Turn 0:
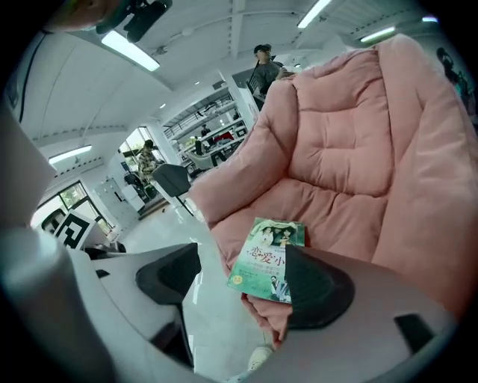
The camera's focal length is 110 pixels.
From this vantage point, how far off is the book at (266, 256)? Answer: 9.5 in, roughly.
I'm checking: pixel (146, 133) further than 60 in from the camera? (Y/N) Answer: Y
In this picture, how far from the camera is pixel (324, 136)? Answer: Estimated at 12.9 in.
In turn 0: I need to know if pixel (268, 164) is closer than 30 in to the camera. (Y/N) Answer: Y
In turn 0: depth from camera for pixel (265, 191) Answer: It's 16.2 in away.
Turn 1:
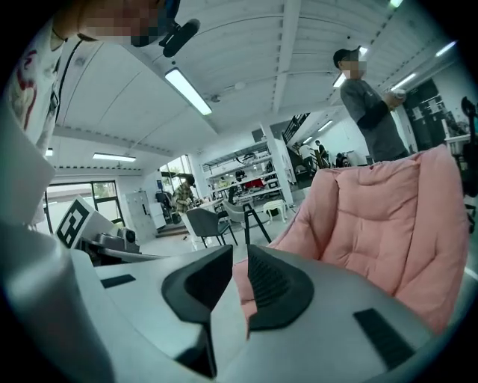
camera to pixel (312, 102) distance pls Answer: 106.8 in, roughly.
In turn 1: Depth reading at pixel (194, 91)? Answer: About 53.8 in from the camera.
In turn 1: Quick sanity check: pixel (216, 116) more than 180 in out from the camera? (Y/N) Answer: N
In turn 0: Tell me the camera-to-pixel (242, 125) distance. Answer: It's 105.5 in away.
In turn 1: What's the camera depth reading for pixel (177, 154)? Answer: 143.3 in, roughly.
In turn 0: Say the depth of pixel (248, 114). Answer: It's 102.7 in away.
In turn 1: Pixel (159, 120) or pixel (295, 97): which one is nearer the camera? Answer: That would be pixel (159, 120).
